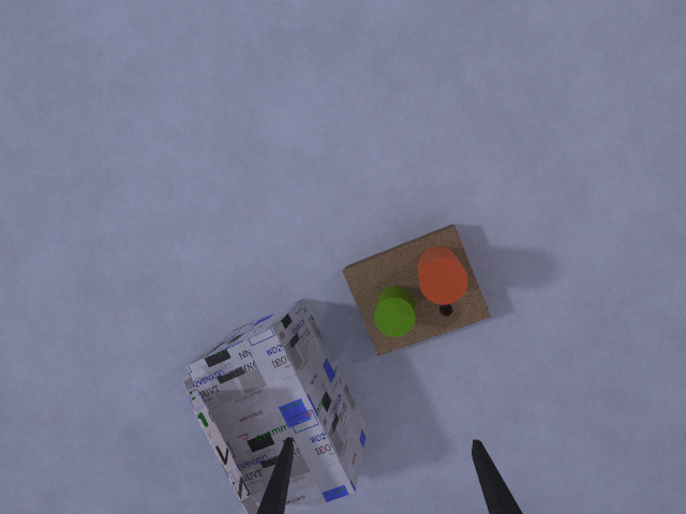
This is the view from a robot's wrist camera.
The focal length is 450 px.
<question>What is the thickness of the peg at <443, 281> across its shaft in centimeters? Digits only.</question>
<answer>3.2</answer>
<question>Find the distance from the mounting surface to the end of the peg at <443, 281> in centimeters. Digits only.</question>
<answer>6.2</answer>
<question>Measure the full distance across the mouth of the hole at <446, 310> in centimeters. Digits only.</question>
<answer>1.1</answer>
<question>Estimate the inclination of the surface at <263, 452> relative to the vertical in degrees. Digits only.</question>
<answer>90</answer>
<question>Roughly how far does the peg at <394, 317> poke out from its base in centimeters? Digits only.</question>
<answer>4.1</answer>
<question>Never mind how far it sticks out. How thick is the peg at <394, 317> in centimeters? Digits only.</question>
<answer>3.0</answer>
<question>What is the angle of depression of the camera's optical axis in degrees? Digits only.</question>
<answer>78</answer>
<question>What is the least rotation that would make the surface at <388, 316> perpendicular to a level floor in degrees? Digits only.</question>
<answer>90</answer>
